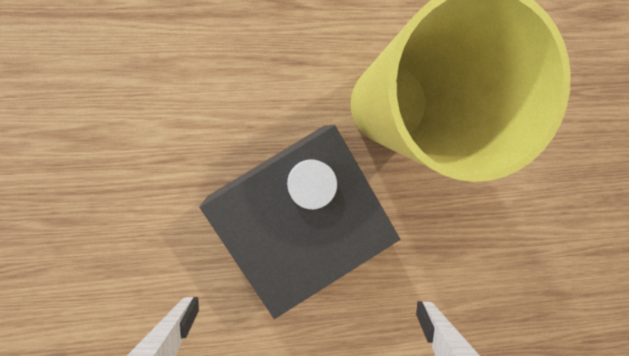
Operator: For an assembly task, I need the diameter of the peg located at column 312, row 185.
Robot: Approximately 27mm.
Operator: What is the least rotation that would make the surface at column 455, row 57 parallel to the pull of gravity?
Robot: Approximately 6 deg.
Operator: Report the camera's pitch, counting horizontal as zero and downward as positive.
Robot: Approximately 80 deg.
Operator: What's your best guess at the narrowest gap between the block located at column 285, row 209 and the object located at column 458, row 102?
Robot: Approximately 15mm.
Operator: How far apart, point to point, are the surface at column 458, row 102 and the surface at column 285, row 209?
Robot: Approximately 117mm.
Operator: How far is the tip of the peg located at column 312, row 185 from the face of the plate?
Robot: Approximately 7mm.
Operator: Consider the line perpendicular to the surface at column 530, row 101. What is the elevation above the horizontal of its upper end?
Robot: Approximately 6 deg.
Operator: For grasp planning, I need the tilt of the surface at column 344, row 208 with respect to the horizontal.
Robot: Approximately 0 deg.
